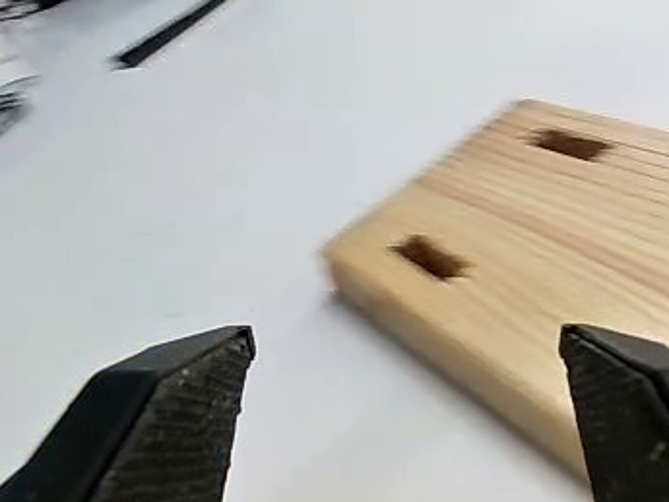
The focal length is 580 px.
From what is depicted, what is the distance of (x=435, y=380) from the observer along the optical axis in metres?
0.215

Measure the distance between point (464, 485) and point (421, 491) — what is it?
0.046 ft

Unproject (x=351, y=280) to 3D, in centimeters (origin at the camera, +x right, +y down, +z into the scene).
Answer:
(0.8, 1.3, 24.8)

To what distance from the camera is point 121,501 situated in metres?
0.061

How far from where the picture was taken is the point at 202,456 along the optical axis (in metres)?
0.083

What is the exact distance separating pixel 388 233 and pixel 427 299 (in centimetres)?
4.5

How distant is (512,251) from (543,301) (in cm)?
3.0

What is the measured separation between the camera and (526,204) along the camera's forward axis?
23.7 centimetres

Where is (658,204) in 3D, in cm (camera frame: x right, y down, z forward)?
(12.0, -1.7, 21.0)

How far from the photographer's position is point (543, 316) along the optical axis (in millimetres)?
190

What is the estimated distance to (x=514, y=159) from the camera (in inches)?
10.29

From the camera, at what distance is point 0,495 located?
5.9 centimetres

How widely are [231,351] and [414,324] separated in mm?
131

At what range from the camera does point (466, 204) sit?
24.9 centimetres

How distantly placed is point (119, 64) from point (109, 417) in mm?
676

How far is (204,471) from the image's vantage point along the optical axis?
83 mm

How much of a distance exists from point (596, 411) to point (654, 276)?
5.02 inches

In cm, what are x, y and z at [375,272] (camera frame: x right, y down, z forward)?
(1.7, 0.9, 23.4)
